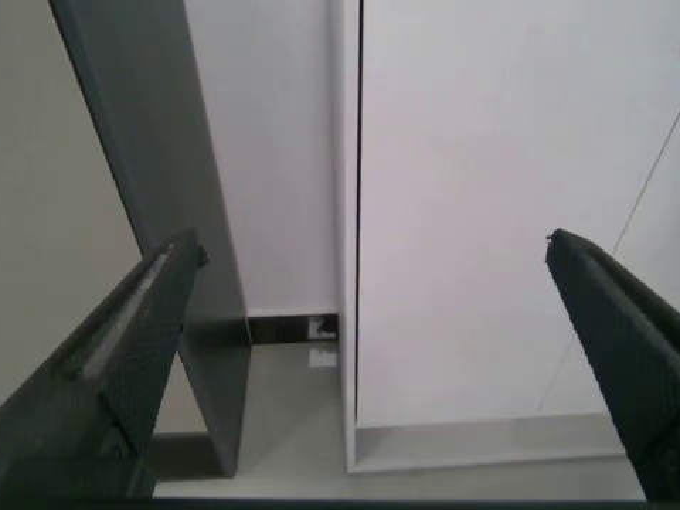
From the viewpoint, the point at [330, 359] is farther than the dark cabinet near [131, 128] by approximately 46 centimetres.
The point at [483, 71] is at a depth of 32 centimetres.
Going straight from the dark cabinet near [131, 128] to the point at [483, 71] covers 28 centimetres.
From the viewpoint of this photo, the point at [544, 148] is 36 centimetres away.
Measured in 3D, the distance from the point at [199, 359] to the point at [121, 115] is 29 centimetres.
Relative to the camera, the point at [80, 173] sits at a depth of 36 centimetres.
